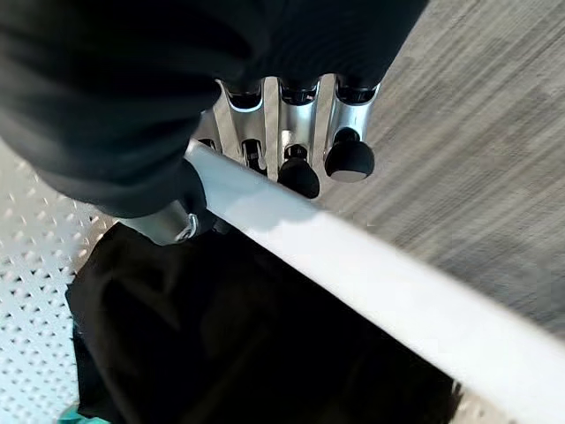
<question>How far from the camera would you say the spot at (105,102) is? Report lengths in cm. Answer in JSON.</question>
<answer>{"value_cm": 4.1}</answer>
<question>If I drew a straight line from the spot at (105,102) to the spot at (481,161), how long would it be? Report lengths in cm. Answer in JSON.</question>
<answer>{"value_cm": 77.2}</answer>
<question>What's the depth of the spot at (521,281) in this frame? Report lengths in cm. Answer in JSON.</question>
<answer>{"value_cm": 55.5}</answer>
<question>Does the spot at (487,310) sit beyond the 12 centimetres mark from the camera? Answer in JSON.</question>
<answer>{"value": false}</answer>
